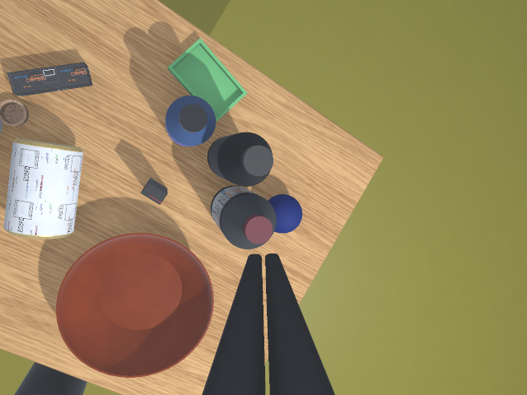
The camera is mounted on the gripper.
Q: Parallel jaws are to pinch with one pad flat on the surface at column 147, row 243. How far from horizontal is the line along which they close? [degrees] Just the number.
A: 39
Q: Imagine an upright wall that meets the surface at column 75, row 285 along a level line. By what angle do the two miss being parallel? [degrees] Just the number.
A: 35
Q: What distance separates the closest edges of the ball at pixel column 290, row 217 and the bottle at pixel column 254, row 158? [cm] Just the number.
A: 5.0
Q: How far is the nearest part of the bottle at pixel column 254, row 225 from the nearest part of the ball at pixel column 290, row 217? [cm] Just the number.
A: 0.6
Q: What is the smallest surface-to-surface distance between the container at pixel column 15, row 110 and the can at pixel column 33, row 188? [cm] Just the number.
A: 2.2
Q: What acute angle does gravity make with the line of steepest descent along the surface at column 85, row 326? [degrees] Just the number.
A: 38
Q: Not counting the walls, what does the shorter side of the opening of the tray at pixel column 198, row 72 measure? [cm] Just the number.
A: 5.0
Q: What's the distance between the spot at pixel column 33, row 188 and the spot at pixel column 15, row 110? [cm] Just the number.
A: 12.1
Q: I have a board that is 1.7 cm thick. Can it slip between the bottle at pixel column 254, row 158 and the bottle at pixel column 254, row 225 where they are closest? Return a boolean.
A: False
